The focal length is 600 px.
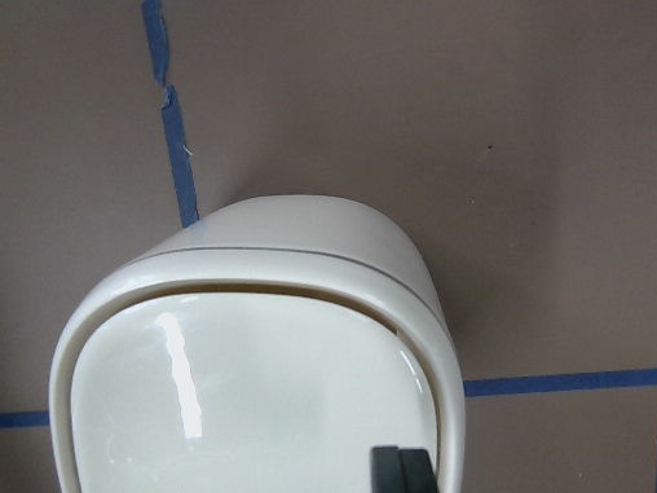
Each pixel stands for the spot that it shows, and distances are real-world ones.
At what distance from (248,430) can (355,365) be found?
0.129ft

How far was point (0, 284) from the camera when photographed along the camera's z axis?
1.077 ft

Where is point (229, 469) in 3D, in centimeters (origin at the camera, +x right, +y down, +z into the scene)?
(-3.1, 6.9, 18.5)

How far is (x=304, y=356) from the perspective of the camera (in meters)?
0.171

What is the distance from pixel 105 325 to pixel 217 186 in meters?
0.137

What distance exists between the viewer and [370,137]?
0.287 metres

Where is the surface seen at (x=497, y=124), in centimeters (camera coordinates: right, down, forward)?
(7.9, -5.7, 28.0)

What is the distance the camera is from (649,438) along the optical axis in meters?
0.317

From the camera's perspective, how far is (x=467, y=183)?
0.288 meters

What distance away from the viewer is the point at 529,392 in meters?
0.316

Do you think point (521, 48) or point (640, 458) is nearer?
point (521, 48)

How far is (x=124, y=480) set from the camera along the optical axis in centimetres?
19.0

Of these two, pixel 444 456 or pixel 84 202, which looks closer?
pixel 444 456

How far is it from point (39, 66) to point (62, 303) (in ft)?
0.398

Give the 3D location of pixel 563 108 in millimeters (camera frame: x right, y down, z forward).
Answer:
(109, -64, 274)

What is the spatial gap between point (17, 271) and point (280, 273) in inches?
8.65

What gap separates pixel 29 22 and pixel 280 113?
123 mm

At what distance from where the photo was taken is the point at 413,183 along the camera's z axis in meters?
0.291

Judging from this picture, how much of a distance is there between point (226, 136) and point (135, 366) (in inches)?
5.75

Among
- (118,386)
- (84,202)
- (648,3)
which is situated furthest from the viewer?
(84,202)

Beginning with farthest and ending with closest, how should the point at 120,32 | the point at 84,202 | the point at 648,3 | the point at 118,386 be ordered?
the point at 84,202, the point at 120,32, the point at 648,3, the point at 118,386

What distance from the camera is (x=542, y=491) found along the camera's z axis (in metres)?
0.332

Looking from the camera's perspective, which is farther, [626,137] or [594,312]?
[594,312]
